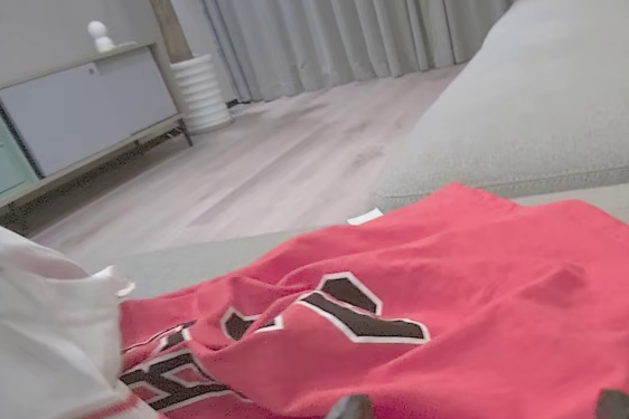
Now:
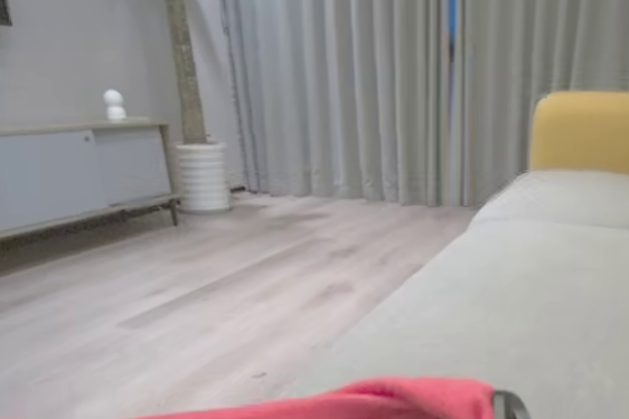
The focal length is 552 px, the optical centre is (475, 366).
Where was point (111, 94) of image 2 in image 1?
[94, 25]
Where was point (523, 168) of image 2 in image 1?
[511, 1]
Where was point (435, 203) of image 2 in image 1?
[428, 67]
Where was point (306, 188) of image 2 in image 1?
[297, 85]
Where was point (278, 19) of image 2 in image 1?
out of view
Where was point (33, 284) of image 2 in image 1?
[93, 217]
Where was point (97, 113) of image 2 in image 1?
[88, 47]
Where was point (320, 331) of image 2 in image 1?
[367, 188]
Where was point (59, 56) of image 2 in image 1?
out of view
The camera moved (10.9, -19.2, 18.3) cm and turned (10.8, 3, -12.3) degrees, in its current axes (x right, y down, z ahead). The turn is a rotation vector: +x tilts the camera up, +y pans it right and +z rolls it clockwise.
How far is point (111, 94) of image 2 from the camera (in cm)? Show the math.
Match in image 1: (94, 25)
Lens distortion: too large to triangulate
Depth by eye ~ 246.0 cm
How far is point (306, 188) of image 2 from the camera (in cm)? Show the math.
Match in image 1: (297, 85)
Lens distortion: small
Without the rotation = (297, 85) rotated by (-10.8, -3, 12.3) degrees = (330, 171)
Disparity in x = 330 - 306 = 24 px
Pixels from centre = 330 - 475 = -145 px
Depth = (focal length * move right - pixels from centre * move ahead) / disparity = (552 * 10.9 - (-145) * 18.3) / 24 = (6016.8 - (-2653.5)) / 24 = 8670.3 / 24 = 361.3 cm
